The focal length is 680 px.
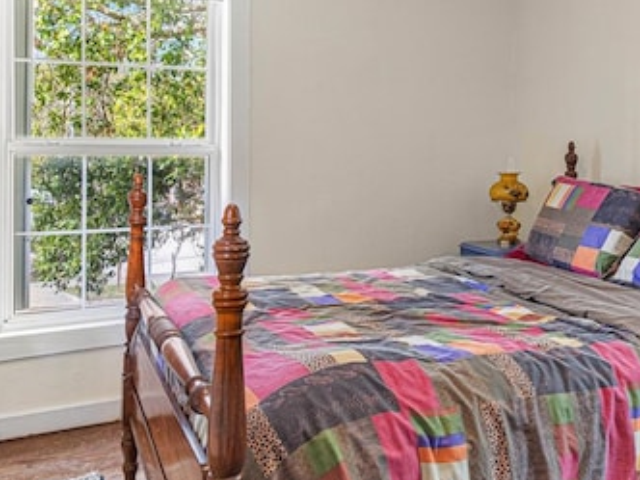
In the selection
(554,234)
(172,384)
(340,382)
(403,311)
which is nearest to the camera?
(340,382)

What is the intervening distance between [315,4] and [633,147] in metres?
1.73

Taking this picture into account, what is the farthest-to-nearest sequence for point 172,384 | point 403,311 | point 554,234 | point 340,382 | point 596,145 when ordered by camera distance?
1. point 596,145
2. point 554,234
3. point 403,311
4. point 172,384
5. point 340,382

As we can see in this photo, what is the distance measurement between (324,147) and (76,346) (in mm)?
1479

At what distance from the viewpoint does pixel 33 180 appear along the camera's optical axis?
3168 mm

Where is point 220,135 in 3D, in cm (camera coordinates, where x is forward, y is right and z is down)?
(342, -48, -52)

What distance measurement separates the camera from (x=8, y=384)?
3124mm

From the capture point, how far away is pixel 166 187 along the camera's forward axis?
3.37 m

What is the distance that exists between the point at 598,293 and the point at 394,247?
5.42 ft

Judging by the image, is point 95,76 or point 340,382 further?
point 95,76

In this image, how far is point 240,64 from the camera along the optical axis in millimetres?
3314

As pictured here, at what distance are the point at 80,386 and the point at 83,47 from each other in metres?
1.52

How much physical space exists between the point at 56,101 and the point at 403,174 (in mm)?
1755

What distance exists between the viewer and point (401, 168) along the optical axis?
373cm

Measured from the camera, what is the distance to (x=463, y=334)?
182 cm

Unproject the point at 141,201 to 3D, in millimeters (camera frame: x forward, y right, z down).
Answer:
(2485, -620, -142)

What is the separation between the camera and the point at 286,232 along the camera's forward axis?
11.5 feet

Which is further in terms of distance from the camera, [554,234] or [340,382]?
[554,234]

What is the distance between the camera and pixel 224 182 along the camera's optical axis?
3397 millimetres

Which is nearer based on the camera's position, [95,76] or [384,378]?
[384,378]

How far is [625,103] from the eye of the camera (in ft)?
10.2

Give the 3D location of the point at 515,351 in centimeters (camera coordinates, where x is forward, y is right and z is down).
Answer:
(164, 48, 27)

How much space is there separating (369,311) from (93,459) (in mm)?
1434
